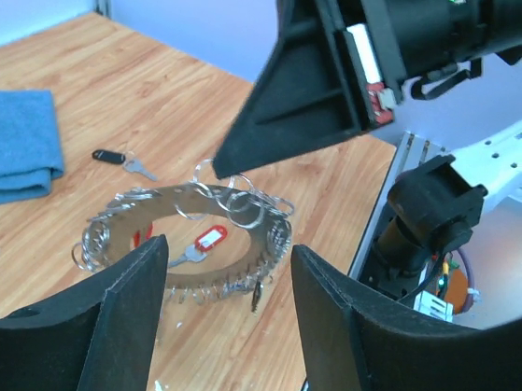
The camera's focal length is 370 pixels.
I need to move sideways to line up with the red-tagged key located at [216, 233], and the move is 20 mm to the left.
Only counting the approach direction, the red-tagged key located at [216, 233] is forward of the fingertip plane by 186 mm.
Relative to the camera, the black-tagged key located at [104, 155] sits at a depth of 516 mm.
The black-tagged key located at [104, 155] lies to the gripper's left.
